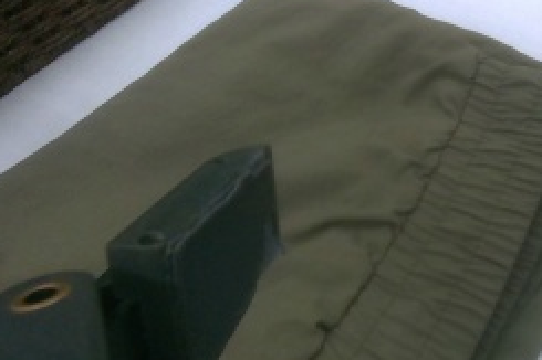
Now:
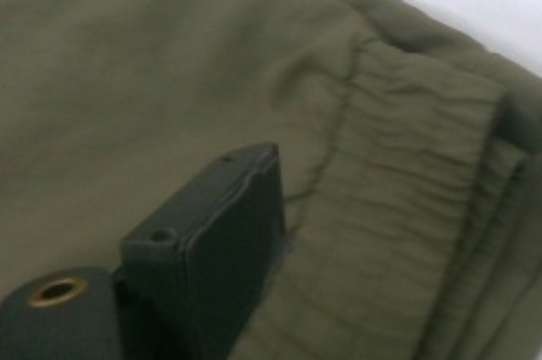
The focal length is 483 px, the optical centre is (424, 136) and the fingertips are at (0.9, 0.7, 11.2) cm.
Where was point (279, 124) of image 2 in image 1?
[410, 114]
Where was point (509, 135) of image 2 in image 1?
out of view
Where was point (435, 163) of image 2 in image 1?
[535, 124]
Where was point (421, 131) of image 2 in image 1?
[524, 107]
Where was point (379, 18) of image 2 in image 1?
[487, 50]
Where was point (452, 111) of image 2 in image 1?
out of view
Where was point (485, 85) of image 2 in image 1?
out of view
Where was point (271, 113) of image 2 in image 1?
[405, 106]
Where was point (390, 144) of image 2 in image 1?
[502, 117]
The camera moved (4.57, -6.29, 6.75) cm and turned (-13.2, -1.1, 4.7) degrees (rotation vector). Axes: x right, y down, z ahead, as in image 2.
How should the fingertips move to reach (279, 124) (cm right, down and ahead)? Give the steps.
In image 1: (410, 114)
Lens distortion: small
Without the rotation = (410, 114) rotated by (13.2, 1.1, -4.7) degrees = (412, 0)
Parallax in x = 412 - 279 = 133 px
Pixels from centre = 412 - 424 = -12 px
Depth = (focal length · move right - pixels from centre · move ahead) / parallax = (483 · 4.57 - (-12) · 6.75) / 133 = (2207.31 - (-81)) / 133 = 2288.31 / 133 = 17.2 cm
Right of the camera = (x - centre x) · depth / focal length = (279 - 424) · 17.2 / 483 = -5.2 cm
Down from the camera = (y - centre y) · depth / focal length = (124 - 136) · 17.2 / 483 = -0.4 cm
From the fingertips = (right, down, depth) - fingertips = (-5.2, -0.4, 17.2) - (0.9, 0.7, 11.2) = (-6.1, -1.1, 6.0) cm
Would the fingertips close on that exact spot? no
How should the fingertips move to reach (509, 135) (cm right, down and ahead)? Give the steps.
In image 1: out of view, so can't triangulate
Estimated depth ≈ 13.8 cm
Right of the camera = (x - centre x) · depth / focal length = (509 - 424) · 13.8 / 483 = 2.4 cm
Down from the camera = (y - centre y) · depth / focal length = (135 - 136) · 13.8 / 483 = 0.0 cm
From the fingertips = (right, down, depth) - fingertips = (2.4, 0.0, 13.8) - (0.9, 0.7, 11.2) = (1.5, -0.7, 2.6) cm
Would the fingertips close on that exact spot? no
